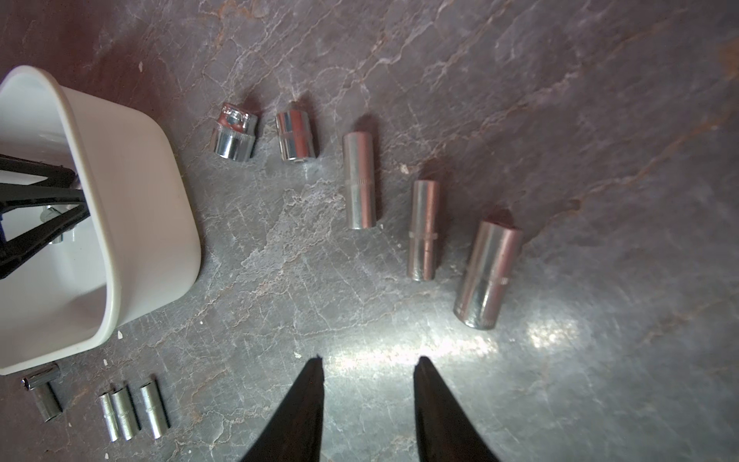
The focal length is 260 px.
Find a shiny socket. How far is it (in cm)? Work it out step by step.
Position in the image: (358, 140)
Endpoints: (345, 181), (374, 179)
Size in the image = √((374 − 345)² + (181 − 179)²) = 29 px
Real size ≈ 1.6 cm
Distance from the camera = focal length × real size / size in the image = 260 × 1.6 / 29 = 14.3 cm
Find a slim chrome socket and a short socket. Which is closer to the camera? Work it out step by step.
Slim chrome socket: pixel (427, 189), depth ≈ 12.7 cm
Short socket: pixel (293, 122), depth ≈ 14.7 cm
Depths: 12.7 < 14.7
Answer: slim chrome socket
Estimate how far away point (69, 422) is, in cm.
33.1
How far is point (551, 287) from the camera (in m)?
0.124
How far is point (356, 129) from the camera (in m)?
0.151
